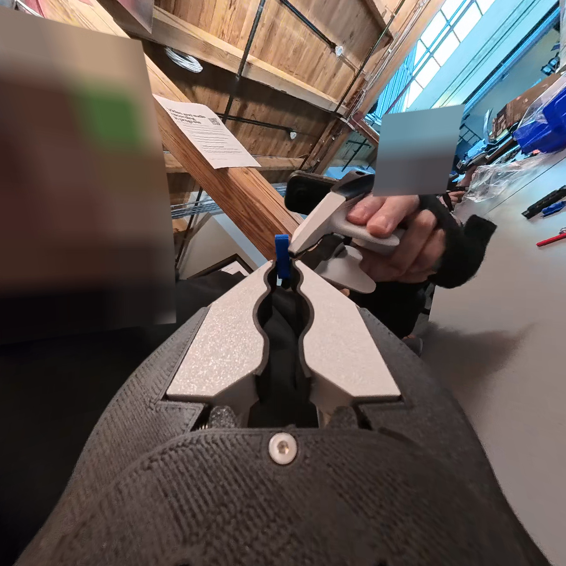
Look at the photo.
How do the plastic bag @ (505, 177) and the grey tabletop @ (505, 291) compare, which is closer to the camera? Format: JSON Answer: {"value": "grey tabletop"}
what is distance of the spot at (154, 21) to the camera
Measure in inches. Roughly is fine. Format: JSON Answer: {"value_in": 70}
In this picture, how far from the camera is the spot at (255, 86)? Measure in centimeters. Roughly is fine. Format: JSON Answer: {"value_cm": 316}
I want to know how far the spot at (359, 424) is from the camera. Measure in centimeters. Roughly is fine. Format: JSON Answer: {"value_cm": 6}
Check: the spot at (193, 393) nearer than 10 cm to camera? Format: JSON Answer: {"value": true}
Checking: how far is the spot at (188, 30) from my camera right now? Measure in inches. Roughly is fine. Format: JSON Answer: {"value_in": 80}
